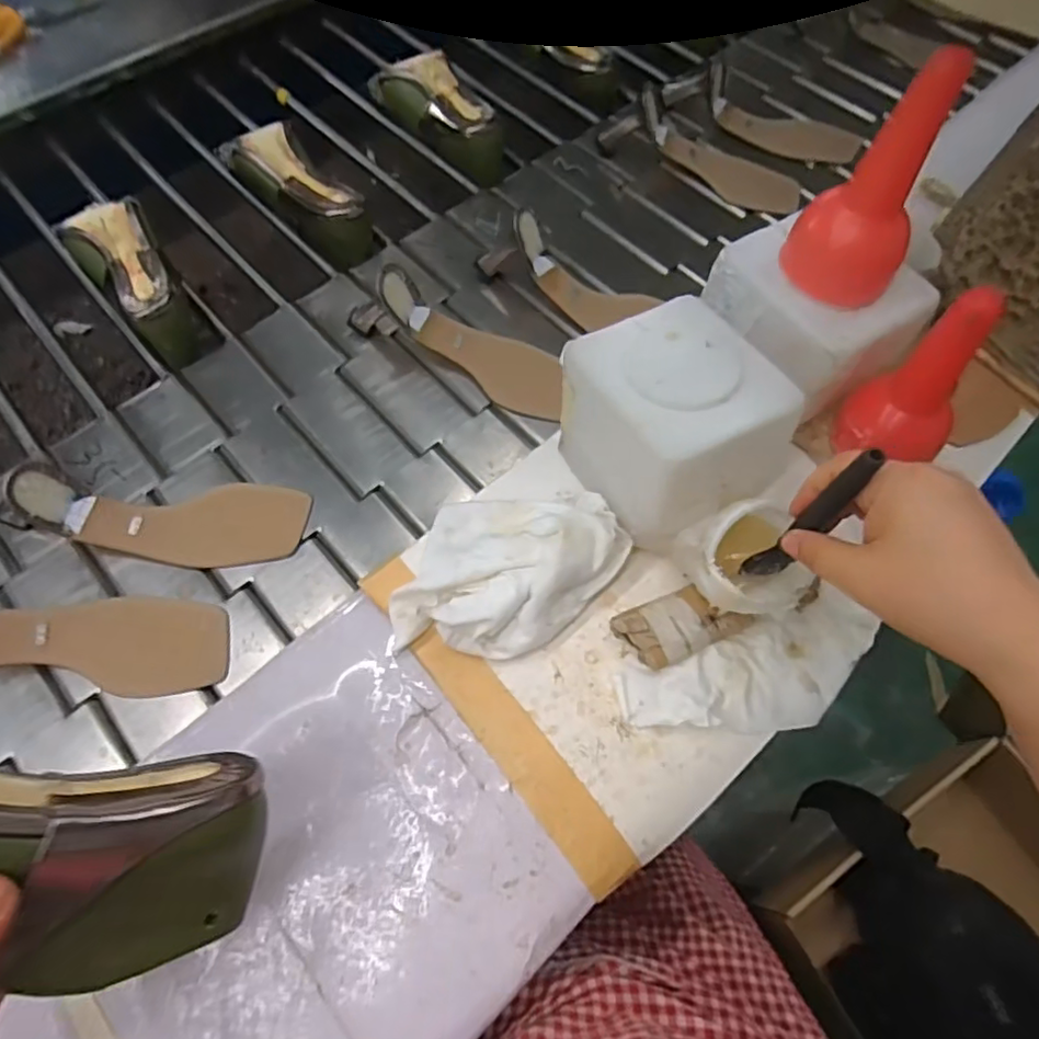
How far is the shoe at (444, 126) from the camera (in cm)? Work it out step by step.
Edge pixels: (387, 65), (500, 178)
Actual size across the view ~ 18.5 cm
Size in the image = sqrt((500 - 387)**2 + (178 - 65)**2) = 160 px
Focal length ~ 650 px
Distance = focal length * actual size / size in the image = 650 * 18.5 / 160 = 75.2 cm
